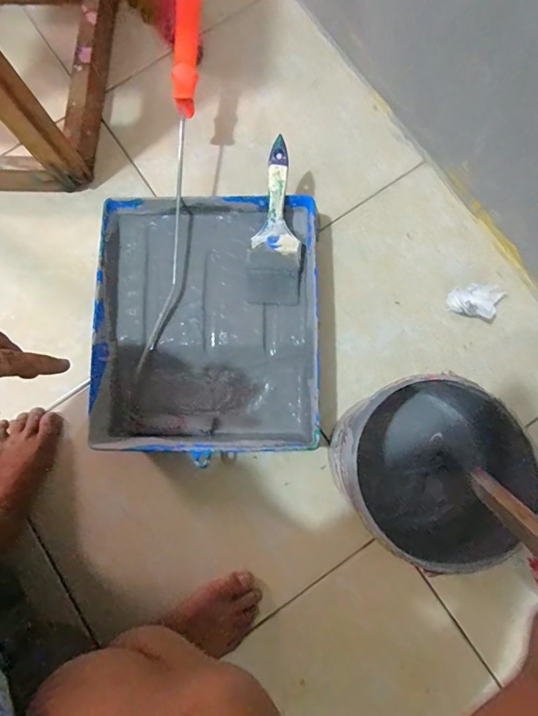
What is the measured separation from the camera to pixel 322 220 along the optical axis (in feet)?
2.026

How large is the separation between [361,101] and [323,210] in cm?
20.9

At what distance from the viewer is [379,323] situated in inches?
22.71

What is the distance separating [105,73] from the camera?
2.069 ft

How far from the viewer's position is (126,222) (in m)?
0.561

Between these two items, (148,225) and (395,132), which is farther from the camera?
(395,132)

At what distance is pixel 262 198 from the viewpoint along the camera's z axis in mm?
550

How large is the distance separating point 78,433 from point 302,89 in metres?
0.637

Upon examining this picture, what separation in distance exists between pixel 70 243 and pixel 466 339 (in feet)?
2.008

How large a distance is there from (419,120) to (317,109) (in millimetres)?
162

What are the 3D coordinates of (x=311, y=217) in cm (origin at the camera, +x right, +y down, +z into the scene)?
(5.6, -18.8, 53.8)

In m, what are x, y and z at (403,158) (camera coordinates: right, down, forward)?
(0.210, -0.313, 0.632)

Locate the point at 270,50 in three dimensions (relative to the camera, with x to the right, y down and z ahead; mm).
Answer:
(3, -517, 678)

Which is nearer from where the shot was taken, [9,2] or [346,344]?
[346,344]

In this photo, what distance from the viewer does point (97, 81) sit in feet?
2.038

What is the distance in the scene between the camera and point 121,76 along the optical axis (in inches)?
25.25

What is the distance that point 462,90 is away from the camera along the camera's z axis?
1.813ft

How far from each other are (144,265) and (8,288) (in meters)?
0.237

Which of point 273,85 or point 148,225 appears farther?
point 273,85

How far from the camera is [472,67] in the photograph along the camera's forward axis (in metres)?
0.528

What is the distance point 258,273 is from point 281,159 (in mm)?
148
